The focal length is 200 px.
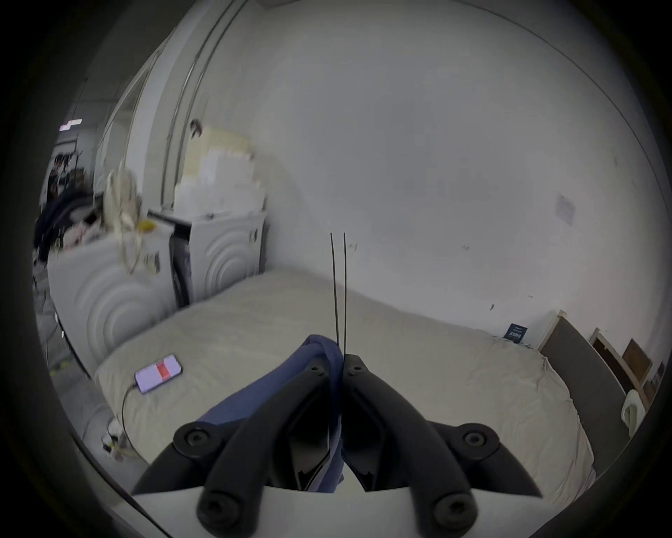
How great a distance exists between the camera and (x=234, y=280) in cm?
109.2

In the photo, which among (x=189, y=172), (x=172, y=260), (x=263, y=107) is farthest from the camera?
(x=263, y=107)

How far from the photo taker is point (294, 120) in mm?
1080

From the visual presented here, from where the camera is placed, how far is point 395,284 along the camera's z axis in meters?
1.173

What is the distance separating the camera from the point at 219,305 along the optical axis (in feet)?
2.498

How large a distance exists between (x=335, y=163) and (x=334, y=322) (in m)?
0.906

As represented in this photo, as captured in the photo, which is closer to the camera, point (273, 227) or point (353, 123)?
point (353, 123)

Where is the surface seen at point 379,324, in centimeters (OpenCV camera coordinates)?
(21.2, 27.5, 95.2)

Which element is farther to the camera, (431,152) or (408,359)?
(431,152)

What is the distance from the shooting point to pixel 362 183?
107.6 centimetres

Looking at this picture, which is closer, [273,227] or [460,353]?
[460,353]

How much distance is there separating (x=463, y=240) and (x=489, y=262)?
222mm

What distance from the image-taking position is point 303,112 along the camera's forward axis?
104.5 centimetres

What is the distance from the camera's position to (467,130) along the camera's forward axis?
0.773m

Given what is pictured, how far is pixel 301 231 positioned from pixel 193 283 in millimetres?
741

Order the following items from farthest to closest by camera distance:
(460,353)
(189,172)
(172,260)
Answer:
1. (189,172)
2. (460,353)
3. (172,260)

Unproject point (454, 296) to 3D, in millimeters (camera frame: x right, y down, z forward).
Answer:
(717, 161, 1063)

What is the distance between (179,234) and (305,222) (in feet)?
2.515

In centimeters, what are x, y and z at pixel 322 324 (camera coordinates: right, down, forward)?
(-6.2, 24.0, 84.5)

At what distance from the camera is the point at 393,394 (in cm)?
6.8

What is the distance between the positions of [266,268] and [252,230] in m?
0.410

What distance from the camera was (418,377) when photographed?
646 mm

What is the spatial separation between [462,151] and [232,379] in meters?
1.453
